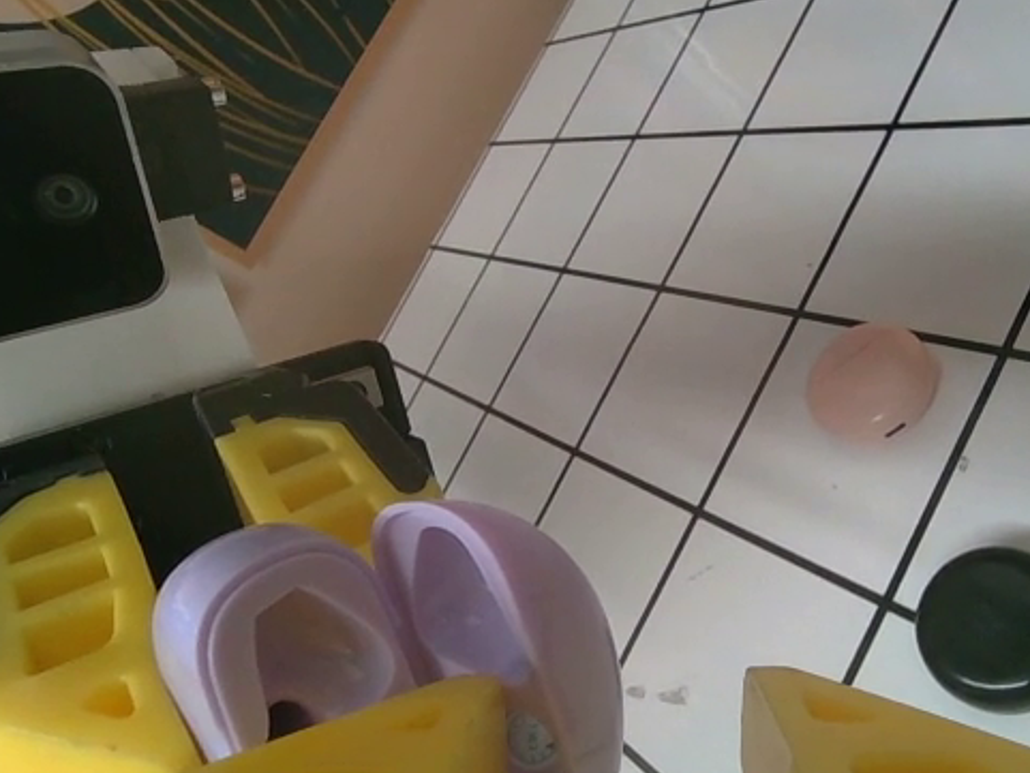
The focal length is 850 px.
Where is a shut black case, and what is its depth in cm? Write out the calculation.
Location: (996, 626)
Endpoints: (980, 706), (1019, 550)
Size in pixels = √((1019 − 980)² + (706 − 550)²) = 161 px
Real size ≈ 4.7 cm
Distance from the camera = focal length × real size ÷ size in pixels = 850 × 4.7 ÷ 161 = 24.8 cm
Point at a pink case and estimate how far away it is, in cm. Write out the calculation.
Location: (874, 384)
Endpoints: (836, 437), (908, 330)
Size in pixels = √((908 − 836)² + (437 − 330)²) = 129 px
Real size ≈ 4.8 cm
Distance from the camera = focal length × real size ÷ size in pixels = 850 × 4.8 ÷ 129 = 31.6 cm
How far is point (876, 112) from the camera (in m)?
0.403
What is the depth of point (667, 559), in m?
0.374
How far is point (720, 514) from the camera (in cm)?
36.4
